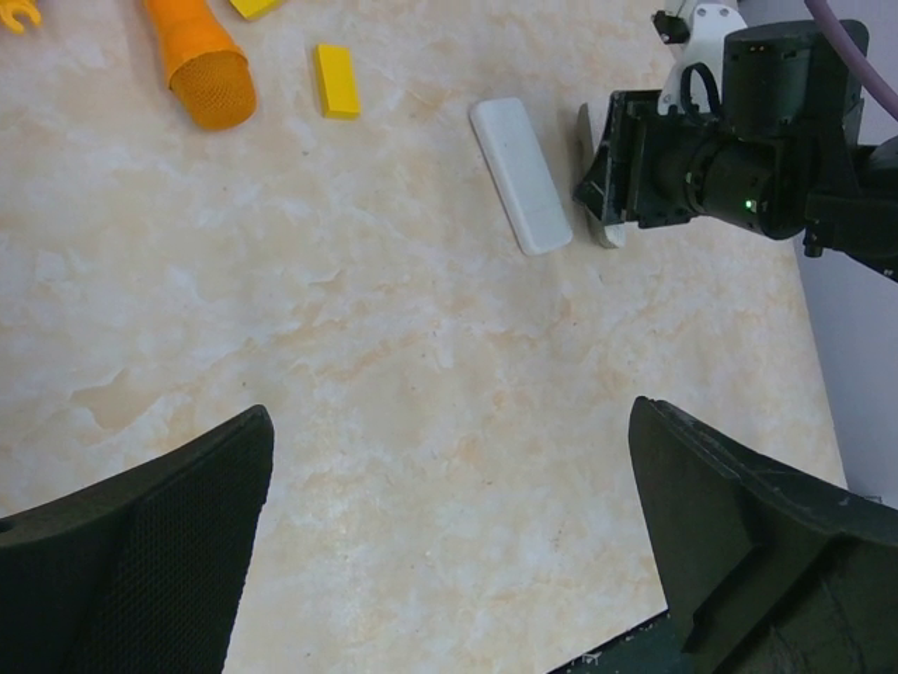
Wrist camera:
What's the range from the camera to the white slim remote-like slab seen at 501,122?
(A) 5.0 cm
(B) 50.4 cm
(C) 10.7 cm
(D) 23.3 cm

(B) 50.4 cm

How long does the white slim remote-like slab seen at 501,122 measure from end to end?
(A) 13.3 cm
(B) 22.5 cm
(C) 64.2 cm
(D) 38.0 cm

(A) 13.3 cm

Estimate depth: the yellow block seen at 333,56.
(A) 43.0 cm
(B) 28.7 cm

(A) 43.0 cm

